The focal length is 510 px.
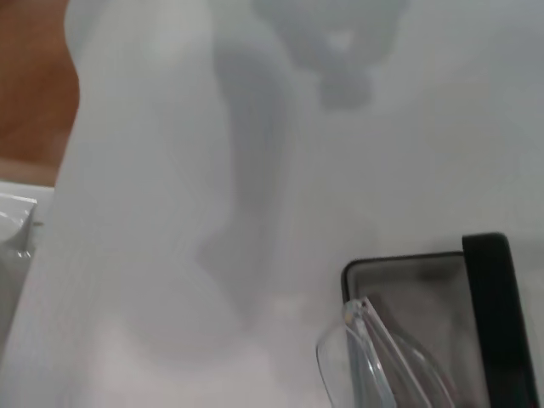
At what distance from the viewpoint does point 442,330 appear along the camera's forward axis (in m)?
0.278

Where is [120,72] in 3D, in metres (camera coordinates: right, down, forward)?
(-0.094, -0.079, 0.308)

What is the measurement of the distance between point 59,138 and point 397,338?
2.667 ft

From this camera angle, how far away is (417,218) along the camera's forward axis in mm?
297

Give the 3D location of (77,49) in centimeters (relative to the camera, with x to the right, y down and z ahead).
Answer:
(-11.9, -9.3, 31.0)

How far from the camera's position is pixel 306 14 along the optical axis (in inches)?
12.73

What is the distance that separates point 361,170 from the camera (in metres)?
0.302

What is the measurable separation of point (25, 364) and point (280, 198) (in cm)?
16.0

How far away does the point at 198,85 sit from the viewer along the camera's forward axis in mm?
309

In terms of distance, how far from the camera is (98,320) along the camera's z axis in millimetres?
276

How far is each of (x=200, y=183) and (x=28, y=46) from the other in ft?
2.779

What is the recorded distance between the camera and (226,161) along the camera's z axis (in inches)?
11.78

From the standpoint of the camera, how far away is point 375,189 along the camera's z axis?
300 millimetres

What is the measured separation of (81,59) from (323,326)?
0.690 feet

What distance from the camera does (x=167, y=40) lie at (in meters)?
0.314

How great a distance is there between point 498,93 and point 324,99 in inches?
4.21

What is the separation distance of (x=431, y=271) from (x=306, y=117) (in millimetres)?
114

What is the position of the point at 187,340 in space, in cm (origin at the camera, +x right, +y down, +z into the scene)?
(-4.8, 7.2, 27.6)
